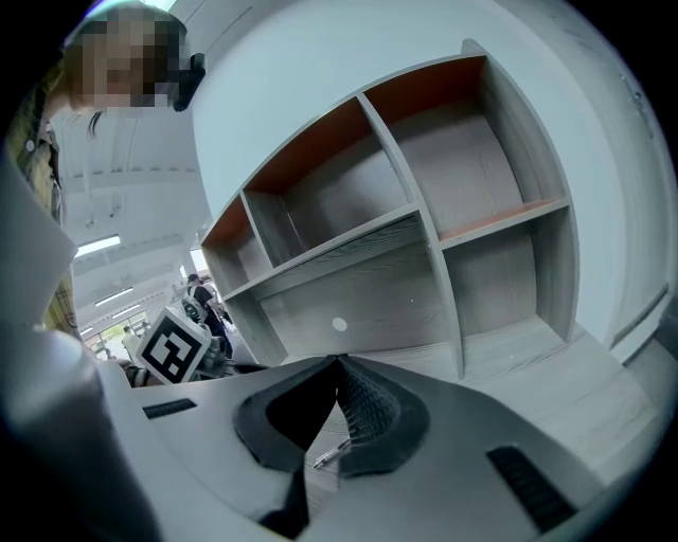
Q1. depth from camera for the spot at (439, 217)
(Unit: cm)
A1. approx. 30.1 centimeters

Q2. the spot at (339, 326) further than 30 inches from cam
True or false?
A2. false

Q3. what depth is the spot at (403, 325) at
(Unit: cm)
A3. approx. 40.5 centimeters

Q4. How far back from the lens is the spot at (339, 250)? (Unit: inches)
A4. approx. 15.4 inches

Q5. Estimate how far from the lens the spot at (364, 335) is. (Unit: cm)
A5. approx. 46.2 centimeters

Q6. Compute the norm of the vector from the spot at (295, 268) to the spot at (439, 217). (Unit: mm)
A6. approx. 396 millimeters

